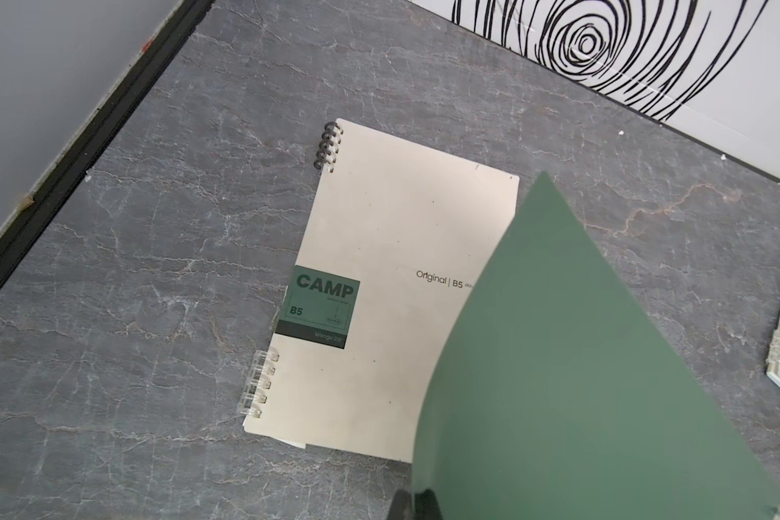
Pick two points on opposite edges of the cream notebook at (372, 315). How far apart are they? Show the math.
Actual span ≈ 26.2 cm
Opposite edges: (330, 447), (427, 147)
Span in pixels = √((427 - 330)² + (447 - 147)²) = 315 px
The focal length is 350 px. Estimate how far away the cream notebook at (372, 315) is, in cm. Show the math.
Distance from the camera = focal length · actual span / span in pixels = 350 · 26.2 / 315 = 29.1 cm
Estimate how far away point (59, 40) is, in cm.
28.8
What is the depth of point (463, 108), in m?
0.369
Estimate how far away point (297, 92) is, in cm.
33.2
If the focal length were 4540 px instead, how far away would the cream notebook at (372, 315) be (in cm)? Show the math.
Distance from the camera = focal length · actual span / span in pixels = 4540 · 26.2 / 315 = 377.6 cm
